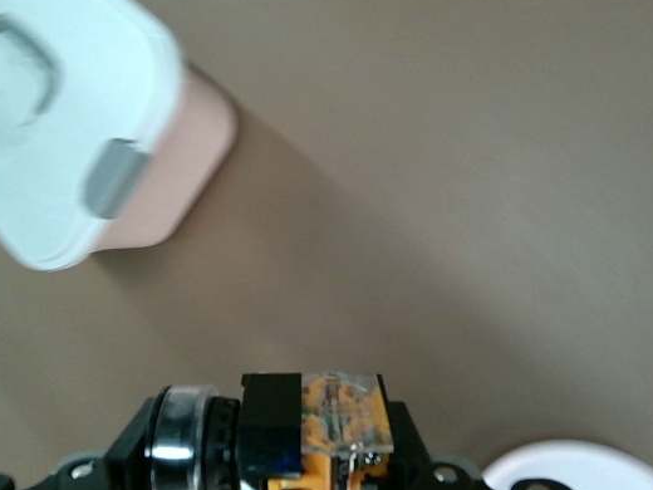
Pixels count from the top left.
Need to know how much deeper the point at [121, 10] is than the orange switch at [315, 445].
approximately 247 millimeters
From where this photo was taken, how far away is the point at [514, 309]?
approximately 423 millimeters
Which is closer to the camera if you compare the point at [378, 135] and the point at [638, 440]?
the point at [638, 440]
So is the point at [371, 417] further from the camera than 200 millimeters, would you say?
no
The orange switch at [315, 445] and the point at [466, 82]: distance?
approximately 401 millimeters
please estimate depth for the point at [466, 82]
approximately 447 millimeters
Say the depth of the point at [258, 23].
approximately 524 millimeters
